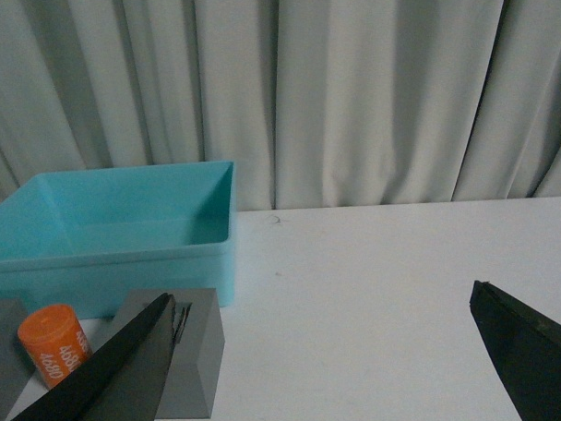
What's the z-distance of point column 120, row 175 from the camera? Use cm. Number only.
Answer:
59.4
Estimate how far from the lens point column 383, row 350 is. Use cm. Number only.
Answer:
40.1
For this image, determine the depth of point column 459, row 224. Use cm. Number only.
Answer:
60.9
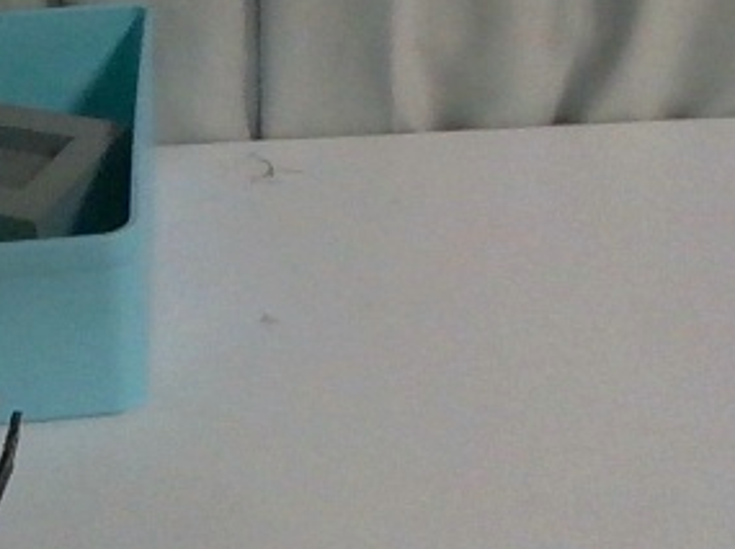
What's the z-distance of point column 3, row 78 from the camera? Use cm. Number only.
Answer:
58.6
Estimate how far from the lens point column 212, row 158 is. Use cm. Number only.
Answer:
63.6
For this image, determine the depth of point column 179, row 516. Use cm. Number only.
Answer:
42.2
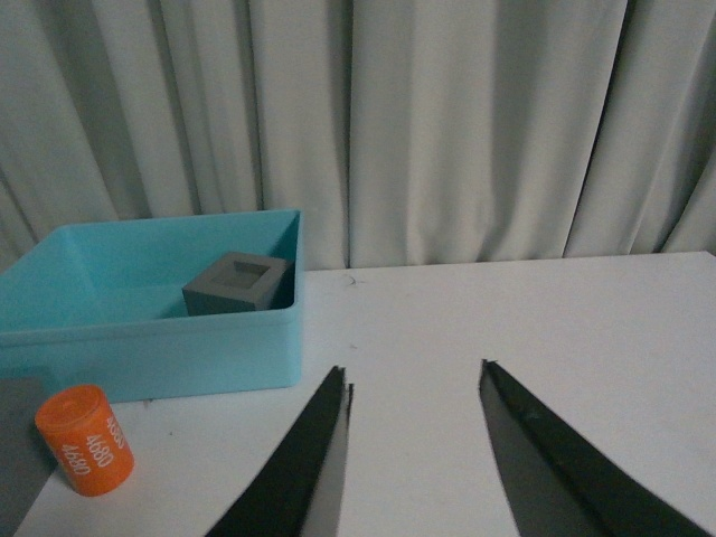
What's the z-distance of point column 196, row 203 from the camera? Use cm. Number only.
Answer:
60.5
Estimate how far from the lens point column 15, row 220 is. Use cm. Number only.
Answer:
59.7
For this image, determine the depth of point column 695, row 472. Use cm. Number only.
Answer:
36.8
